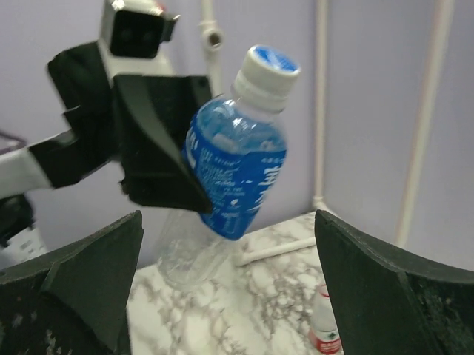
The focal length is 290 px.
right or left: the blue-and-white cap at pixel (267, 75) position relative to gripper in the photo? Right
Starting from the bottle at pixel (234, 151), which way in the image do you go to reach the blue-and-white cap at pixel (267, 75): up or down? Up
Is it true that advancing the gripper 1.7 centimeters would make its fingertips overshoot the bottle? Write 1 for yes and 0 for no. 0
